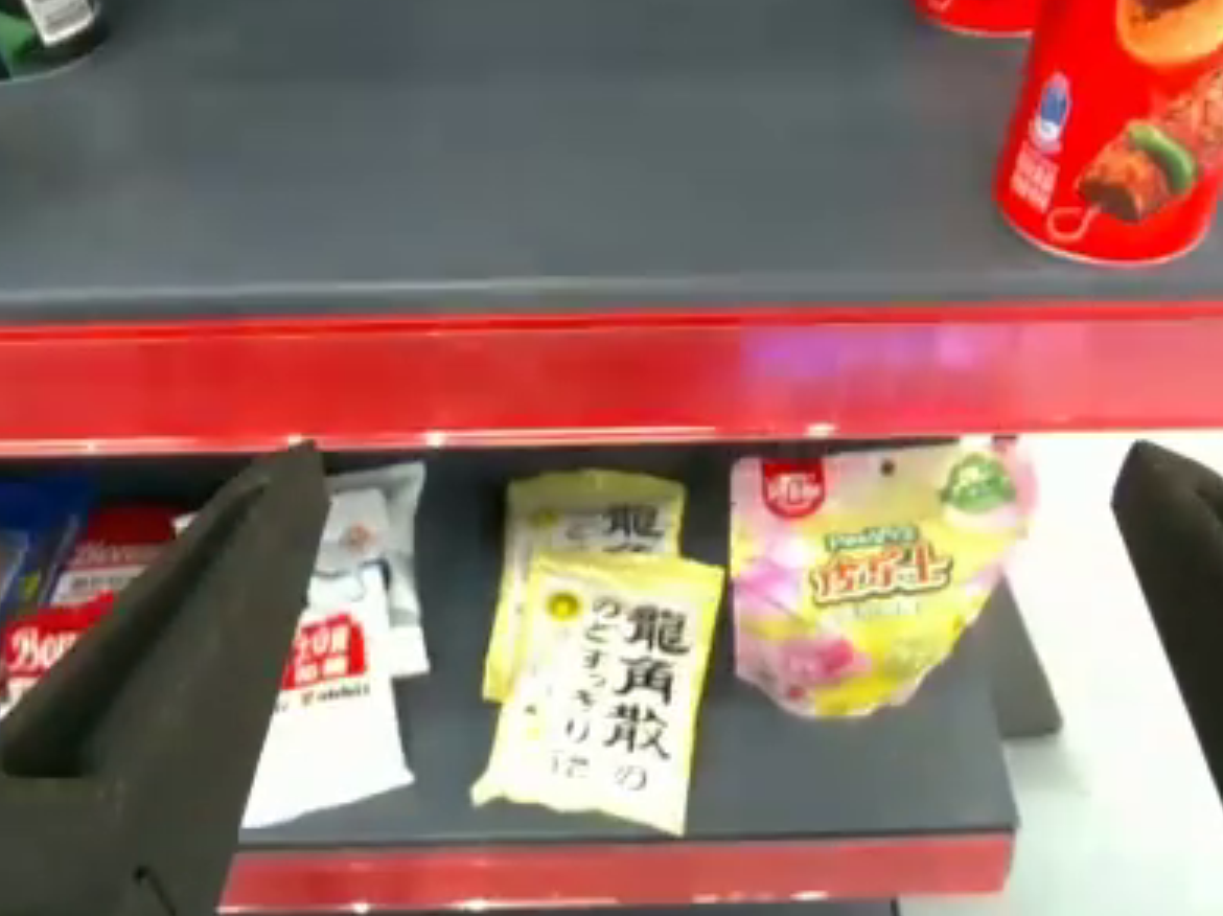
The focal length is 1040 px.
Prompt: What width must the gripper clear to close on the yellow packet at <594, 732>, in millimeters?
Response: roughly 118 mm

